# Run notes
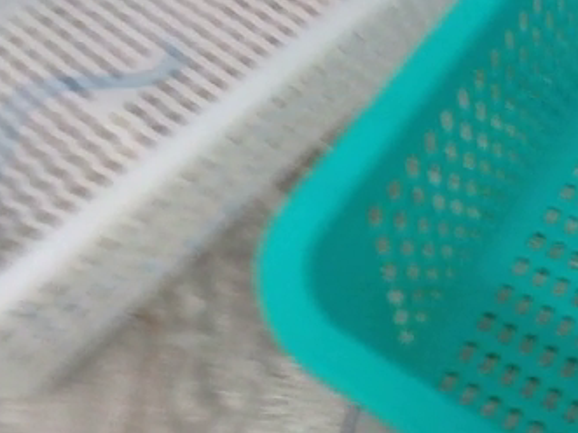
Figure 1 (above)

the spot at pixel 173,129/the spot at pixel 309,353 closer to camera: the spot at pixel 309,353
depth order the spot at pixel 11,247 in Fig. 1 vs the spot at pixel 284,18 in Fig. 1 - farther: the spot at pixel 284,18 in Fig. 1
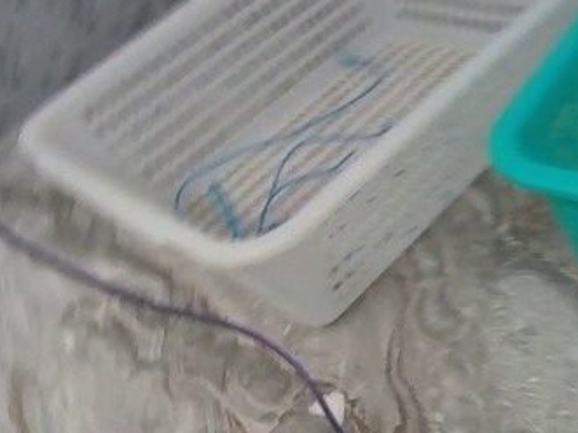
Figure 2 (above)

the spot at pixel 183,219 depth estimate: 19.7 inches
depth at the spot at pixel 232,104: 21.3 inches
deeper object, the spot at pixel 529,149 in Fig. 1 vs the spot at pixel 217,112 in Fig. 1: the spot at pixel 529,149 in Fig. 1
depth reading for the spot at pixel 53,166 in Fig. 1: 12.8 inches
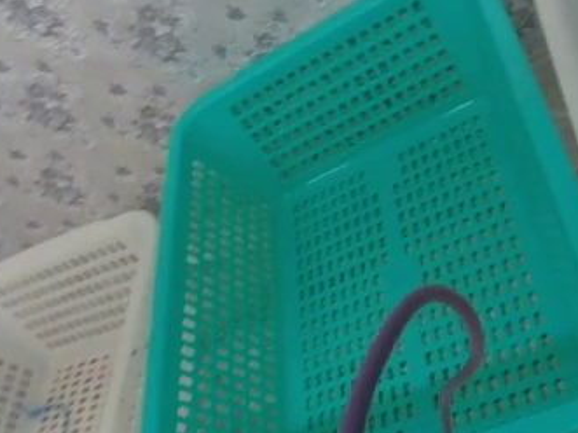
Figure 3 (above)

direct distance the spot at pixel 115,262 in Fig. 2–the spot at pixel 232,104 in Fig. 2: 5.9 inches
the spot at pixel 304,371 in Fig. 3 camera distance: 18.5 inches
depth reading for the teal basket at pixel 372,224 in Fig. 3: 20.2 inches
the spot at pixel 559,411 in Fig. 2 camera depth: 11.7 inches
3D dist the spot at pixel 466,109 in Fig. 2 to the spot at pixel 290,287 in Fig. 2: 5.1 inches
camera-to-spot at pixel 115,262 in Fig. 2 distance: 19.7 inches
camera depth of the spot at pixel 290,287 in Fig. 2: 13.0 inches
